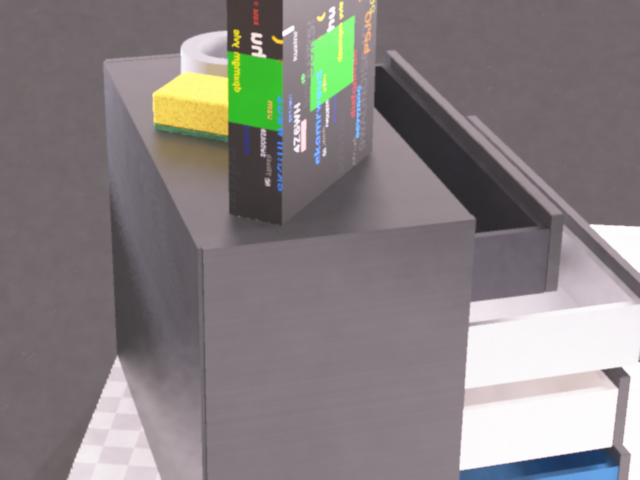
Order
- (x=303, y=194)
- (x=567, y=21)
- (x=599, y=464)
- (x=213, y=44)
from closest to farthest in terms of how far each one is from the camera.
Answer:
(x=303, y=194) < (x=599, y=464) < (x=213, y=44) < (x=567, y=21)

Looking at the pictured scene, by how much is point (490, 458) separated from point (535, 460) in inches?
7.26

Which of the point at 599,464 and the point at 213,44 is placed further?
the point at 213,44

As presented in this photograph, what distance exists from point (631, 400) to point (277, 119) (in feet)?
2.315

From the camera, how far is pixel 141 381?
67.65 inches

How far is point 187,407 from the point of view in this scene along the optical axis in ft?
4.746

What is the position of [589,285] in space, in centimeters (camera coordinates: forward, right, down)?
(157.9, 27.2, 4.6)

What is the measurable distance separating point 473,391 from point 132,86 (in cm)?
48.3

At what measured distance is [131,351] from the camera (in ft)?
5.805

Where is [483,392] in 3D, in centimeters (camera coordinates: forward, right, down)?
(162.9, 17.0, 15.9)

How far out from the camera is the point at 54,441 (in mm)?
2920

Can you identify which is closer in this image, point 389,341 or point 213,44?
point 389,341

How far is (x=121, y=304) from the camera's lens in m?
1.807

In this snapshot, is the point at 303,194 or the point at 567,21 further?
the point at 567,21

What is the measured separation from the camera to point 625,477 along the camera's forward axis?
1566 mm

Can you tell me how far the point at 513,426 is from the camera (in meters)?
1.501

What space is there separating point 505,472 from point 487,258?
34.0 cm

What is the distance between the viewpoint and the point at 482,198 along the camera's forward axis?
1.548 meters

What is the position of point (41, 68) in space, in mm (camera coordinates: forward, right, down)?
(4789, -853, -525)

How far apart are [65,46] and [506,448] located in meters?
3.701

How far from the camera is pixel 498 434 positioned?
1.500m

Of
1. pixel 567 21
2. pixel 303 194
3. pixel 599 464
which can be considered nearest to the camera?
pixel 303 194

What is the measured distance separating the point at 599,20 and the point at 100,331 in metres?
2.629
